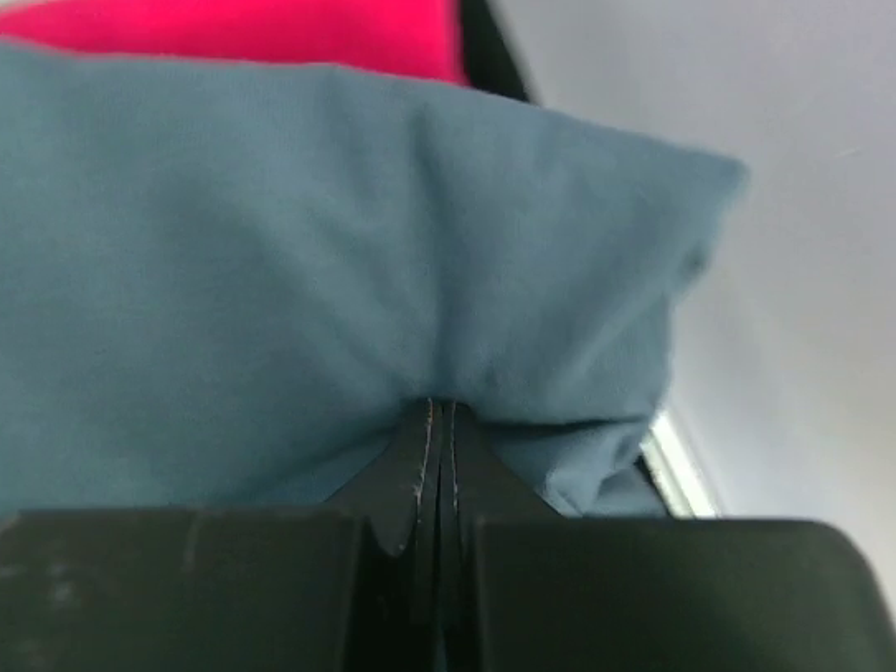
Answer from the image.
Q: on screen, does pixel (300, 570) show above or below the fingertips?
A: below
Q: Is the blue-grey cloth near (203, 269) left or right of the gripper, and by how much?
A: 4.2 centimetres left
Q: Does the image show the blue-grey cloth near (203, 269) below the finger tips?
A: no
